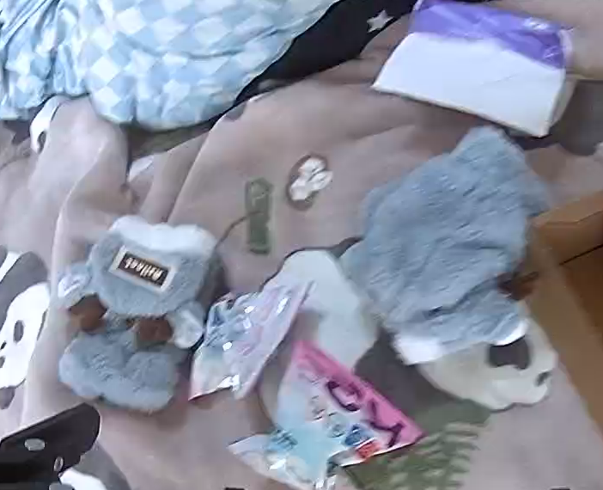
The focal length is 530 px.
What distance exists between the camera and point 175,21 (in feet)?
1.507

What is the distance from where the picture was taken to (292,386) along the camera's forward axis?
12.70 inches

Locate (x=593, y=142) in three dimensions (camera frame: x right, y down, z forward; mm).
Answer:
(255, -104, 416)

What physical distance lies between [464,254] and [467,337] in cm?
5.1

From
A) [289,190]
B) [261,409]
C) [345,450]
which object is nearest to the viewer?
[345,450]

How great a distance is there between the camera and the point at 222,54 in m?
0.497

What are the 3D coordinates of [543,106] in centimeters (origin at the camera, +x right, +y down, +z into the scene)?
(18.5, -11.8, 38.0)

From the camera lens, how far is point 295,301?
38.3 cm

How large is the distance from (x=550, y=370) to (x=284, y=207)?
0.262 m

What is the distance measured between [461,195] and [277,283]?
0.553 ft

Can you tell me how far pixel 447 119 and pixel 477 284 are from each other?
0.712 feet

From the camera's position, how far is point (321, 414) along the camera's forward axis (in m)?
0.310

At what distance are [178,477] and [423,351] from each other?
0.211 metres

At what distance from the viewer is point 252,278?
44.2 centimetres

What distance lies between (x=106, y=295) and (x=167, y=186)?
14.8cm

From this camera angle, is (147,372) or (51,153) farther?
(51,153)

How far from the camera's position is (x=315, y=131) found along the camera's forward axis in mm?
493

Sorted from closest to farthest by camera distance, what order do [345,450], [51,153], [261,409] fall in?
1. [345,450]
2. [261,409]
3. [51,153]

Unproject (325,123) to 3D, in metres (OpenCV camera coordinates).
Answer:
(0.020, -0.116, 0.492)

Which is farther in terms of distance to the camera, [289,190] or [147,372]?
[289,190]

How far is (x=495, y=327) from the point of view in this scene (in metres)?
0.300

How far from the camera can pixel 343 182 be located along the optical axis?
0.465 meters
